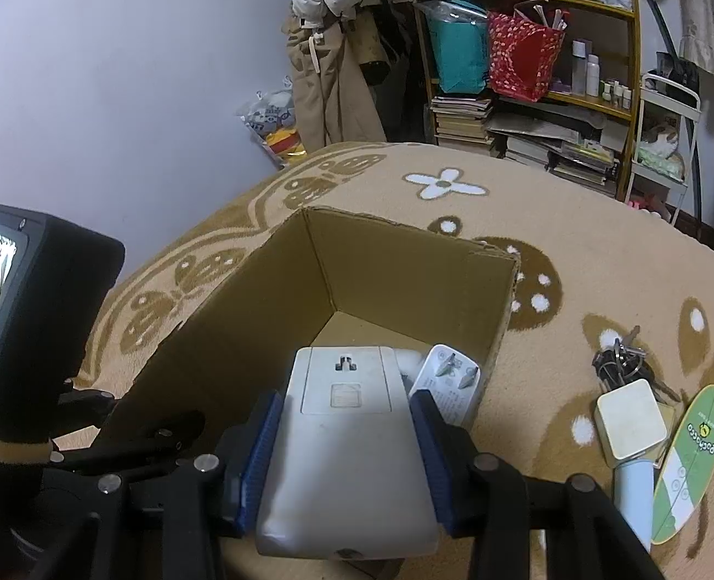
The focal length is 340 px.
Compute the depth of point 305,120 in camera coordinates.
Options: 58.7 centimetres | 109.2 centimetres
109.2 centimetres
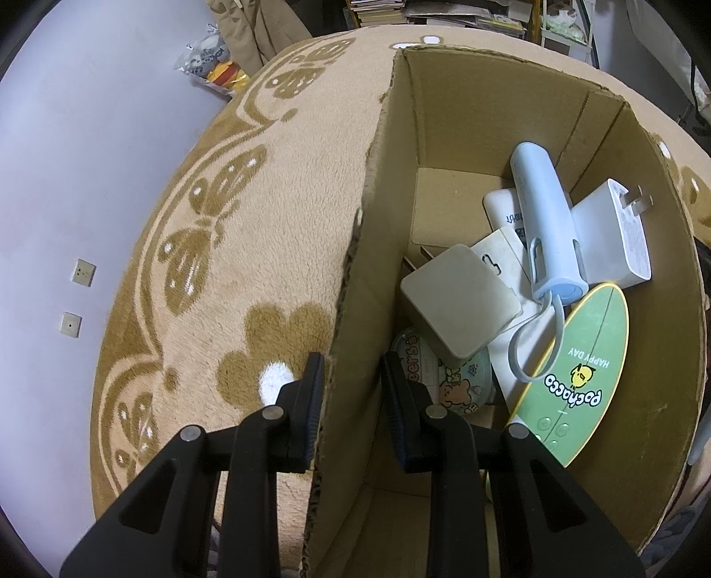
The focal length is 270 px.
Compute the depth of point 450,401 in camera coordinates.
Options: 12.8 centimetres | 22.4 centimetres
12.8 centimetres
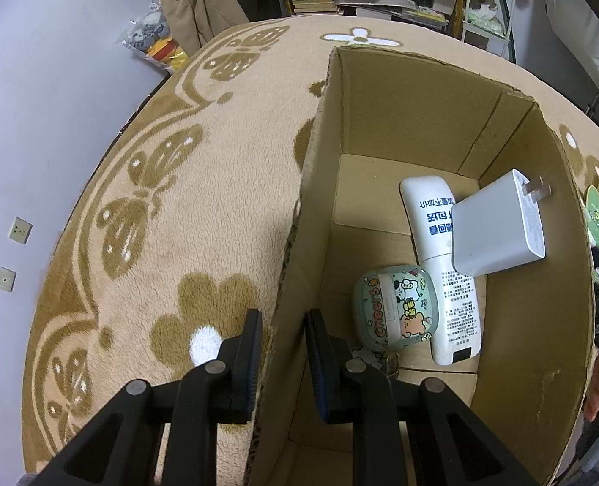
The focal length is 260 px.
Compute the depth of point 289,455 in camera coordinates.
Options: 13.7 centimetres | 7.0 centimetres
13.7 centimetres
